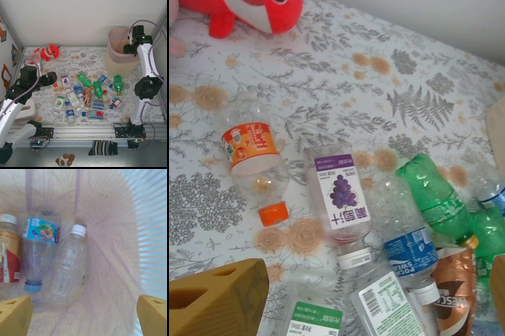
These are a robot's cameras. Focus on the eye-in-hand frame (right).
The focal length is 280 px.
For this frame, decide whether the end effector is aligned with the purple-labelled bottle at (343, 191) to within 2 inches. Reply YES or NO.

NO

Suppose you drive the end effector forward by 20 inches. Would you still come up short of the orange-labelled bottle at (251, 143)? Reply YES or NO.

NO

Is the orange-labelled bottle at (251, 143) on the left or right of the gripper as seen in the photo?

left

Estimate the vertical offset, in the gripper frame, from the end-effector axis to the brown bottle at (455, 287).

8.5 inches down

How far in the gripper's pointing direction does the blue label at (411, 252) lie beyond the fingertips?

7.5 inches

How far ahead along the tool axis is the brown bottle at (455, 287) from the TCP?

7.2 inches

